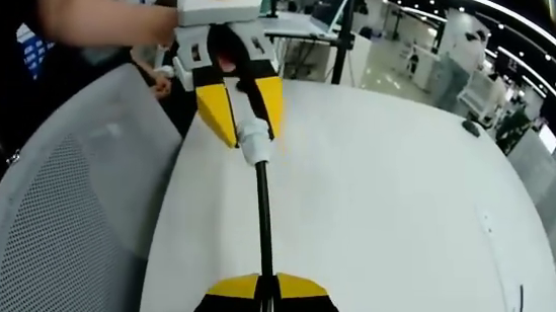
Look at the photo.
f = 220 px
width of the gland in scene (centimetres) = 1.9
